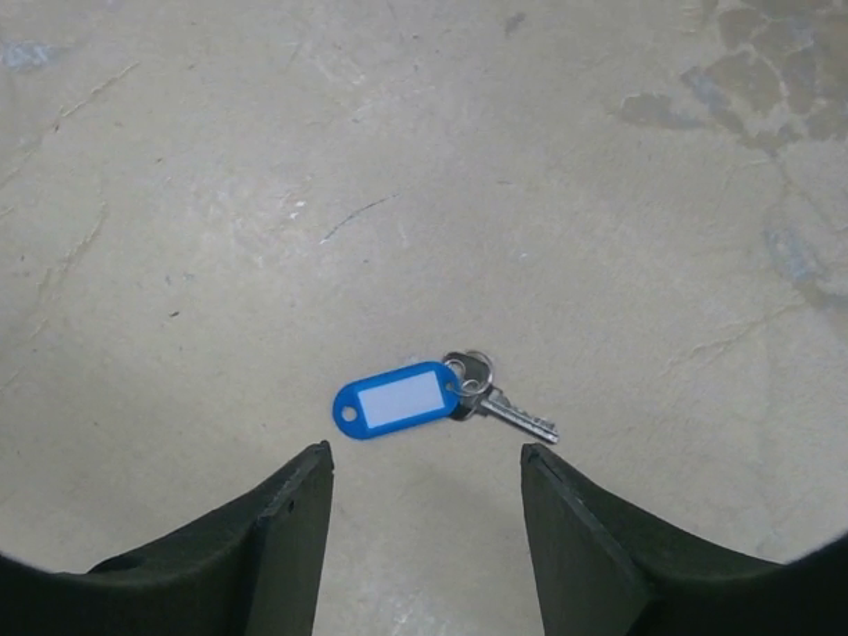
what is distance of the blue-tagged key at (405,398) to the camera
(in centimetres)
around 22.7cm

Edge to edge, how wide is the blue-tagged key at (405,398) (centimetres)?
around 2.3cm

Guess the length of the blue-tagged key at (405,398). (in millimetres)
around 48mm

